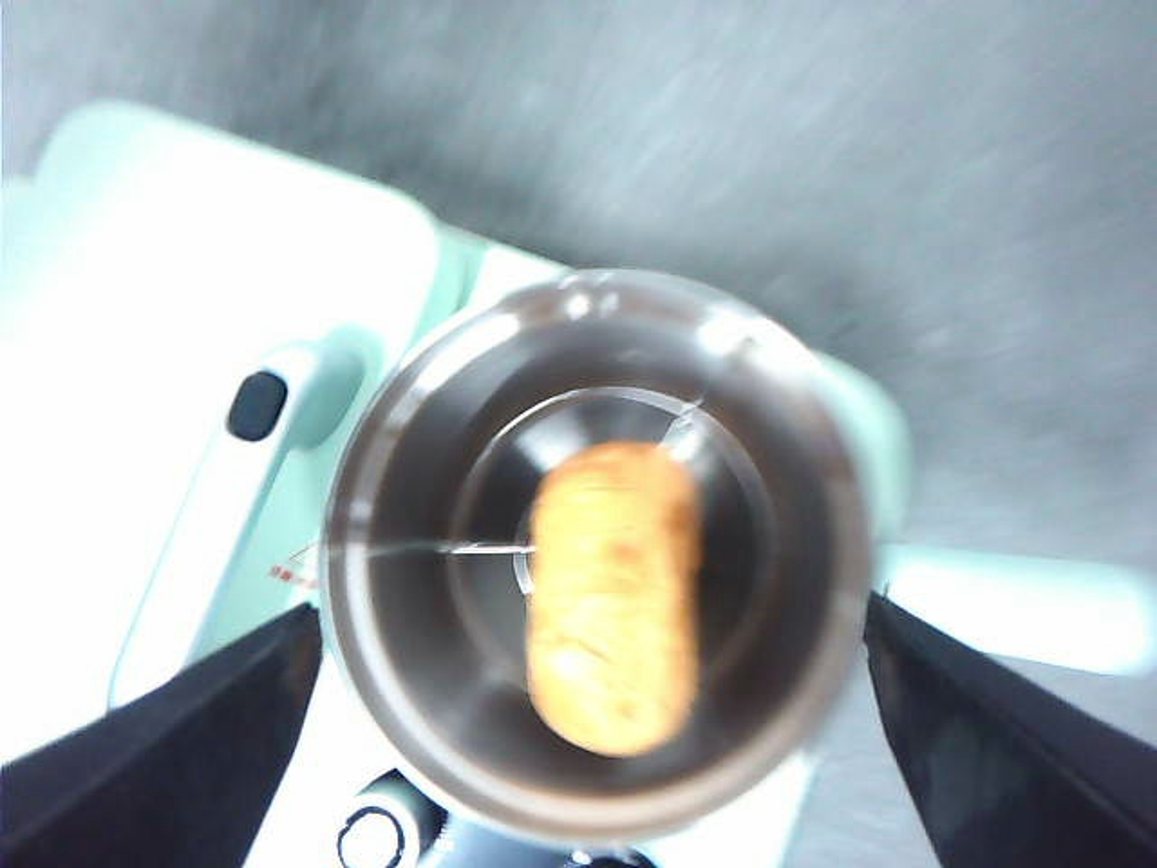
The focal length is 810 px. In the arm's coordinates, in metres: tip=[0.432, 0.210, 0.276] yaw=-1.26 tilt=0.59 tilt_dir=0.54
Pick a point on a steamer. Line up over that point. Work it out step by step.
Steamer: pixel (597, 545)
Spot straight below the gripper: (645, 614)
Gap right in the picture ≈ -0.012 m
Gap up in the picture ≈ 0.019 m
Picture right, in the arm's axes = (cos(yaw), sin(yaw)) = (cos(-1.26), sin(-1.26)) = (0.306, -0.952)
Picture up, in the arm's axes = (-sin(yaw), cos(yaw)) = (0.952, 0.306)
Move = gap right × picture right + gap up × picture up = -0.012 × (0.306, -0.952) + 0.019 × (0.952, 0.306) = (0.014, 0.017) m
Goal = tip + move = (0.432, 0.210) + (0.014, 0.017) = (0.446, 0.227) m
Distance to move = √(0.014² + 0.017²) = 0.022 m
Lined up to begin with (within 0.02 m)? 0.022 ≥ 0.02, so no
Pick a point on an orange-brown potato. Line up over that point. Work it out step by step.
Orange-brown potato: pixel (613, 594)
Spot straight below the gripper: (645, 614)
Gap right in the picture ≈ -0.008 m
Gap up in the picture ≈ 0.006 m
Picture right, in the arm's axes = (cos(yaw), sin(yaw)) = (cos(-1.26), sin(-1.26)) = (0.306, -0.952)
Picture up, in the arm's axes = (-sin(yaw), cos(yaw)) = (0.952, 0.306)
Move = gap right × picture right + gap up × picture up = -0.008 × (0.306, -0.952) + 0.006 × (0.952, 0.306) = (0.003, 0.009) m
Goal = tip + move = (0.432, 0.210) + (0.003, 0.009) = (0.435, 0.219) m
Distance to move = √(0.003² + 0.009²) = 0.009 m
Lined up to begin with (within 0.02 m)? 0.009 < 0.02, so yes
